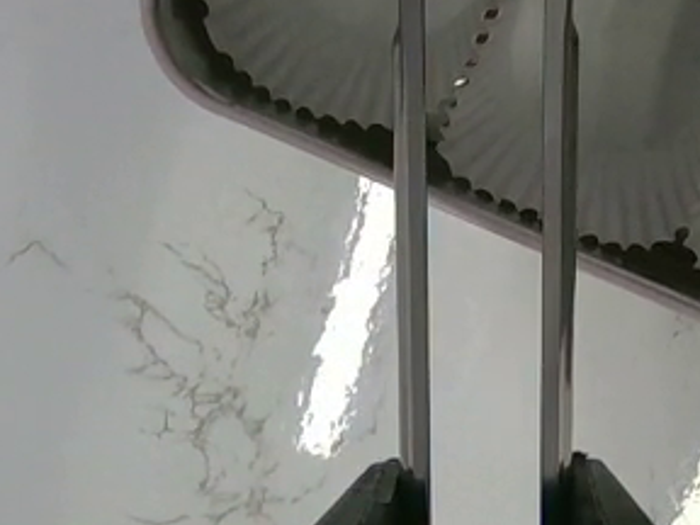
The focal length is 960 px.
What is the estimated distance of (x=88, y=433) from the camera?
0.29 metres

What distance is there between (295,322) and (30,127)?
8.4cm

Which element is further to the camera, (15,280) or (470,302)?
(15,280)

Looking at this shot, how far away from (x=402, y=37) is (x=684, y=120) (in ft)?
0.21

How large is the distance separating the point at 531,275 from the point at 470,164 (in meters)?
0.05

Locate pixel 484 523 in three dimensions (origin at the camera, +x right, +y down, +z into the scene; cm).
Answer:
(4.0, 7.7, 27.5)

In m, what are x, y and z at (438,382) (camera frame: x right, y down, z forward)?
(0.025, 0.034, 0.264)

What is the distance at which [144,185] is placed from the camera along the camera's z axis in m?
0.26

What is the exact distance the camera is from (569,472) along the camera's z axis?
13.3 cm

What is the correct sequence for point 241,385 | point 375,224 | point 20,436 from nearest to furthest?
point 375,224
point 241,385
point 20,436

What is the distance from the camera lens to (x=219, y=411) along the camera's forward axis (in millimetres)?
281

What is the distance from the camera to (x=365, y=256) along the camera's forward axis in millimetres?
257

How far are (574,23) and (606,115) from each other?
0.076ft

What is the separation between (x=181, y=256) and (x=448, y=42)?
99 millimetres

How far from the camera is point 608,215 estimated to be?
0.21m

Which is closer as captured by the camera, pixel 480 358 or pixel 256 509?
pixel 480 358

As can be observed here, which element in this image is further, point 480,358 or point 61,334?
point 61,334

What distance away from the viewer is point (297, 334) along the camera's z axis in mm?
268

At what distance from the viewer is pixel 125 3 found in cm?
25.0

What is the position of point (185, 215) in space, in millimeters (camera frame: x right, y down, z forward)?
(-42, -12, 264)

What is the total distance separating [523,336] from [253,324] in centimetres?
7.5

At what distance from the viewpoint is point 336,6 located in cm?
23.1

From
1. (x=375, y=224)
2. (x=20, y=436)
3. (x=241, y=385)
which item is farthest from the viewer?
(x=20, y=436)
